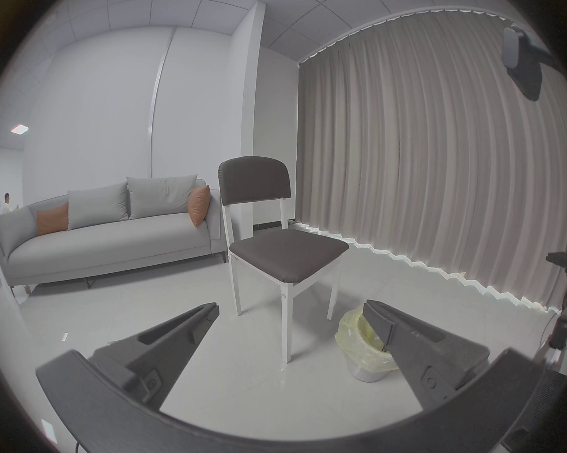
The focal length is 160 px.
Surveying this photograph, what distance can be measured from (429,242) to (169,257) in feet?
7.35

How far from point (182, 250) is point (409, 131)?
7.408 feet

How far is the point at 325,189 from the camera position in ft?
6.82

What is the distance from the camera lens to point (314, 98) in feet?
6.43

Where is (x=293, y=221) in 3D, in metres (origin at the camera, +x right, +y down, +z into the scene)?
(0.167, -0.092, 2.717)

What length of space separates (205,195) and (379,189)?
65.78 inches

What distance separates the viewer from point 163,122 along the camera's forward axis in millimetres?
1288

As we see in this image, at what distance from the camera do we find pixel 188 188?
1.43 m

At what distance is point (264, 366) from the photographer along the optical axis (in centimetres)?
50.6

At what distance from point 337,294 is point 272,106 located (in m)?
2.51

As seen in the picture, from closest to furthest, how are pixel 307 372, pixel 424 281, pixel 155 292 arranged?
pixel 307 372 < pixel 155 292 < pixel 424 281

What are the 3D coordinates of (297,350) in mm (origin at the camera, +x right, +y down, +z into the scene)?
(60, 542, 584)

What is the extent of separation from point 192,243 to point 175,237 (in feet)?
0.46

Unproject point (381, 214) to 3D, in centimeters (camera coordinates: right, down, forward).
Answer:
(103.7, -13.2, 151.0)

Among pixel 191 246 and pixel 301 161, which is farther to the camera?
pixel 301 161

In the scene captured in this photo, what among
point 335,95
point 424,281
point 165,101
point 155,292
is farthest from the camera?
point 335,95

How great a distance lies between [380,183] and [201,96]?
2265 millimetres

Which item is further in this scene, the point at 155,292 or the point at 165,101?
the point at 165,101

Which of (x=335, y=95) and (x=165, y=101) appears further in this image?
(x=335, y=95)

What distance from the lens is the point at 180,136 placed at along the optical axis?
4.703 ft

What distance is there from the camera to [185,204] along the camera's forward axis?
1426 mm

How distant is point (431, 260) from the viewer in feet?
3.70

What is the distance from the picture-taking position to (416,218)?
1.24 metres
